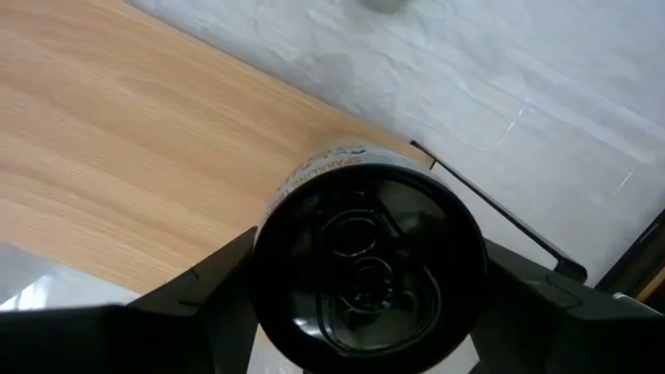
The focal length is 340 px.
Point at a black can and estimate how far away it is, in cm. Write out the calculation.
Position in the image: (370, 256)
Opposite edges: (253, 259), (486, 259)
Size in pixels = 486 - 253 = 233 px
Actual size ~ 5.8 cm
Distance from the camera = focal length * actual size / size in pixels = 340 * 5.8 / 233 = 8.5 cm
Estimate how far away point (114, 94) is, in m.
0.22
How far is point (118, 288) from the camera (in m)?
0.32
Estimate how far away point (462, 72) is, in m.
0.26
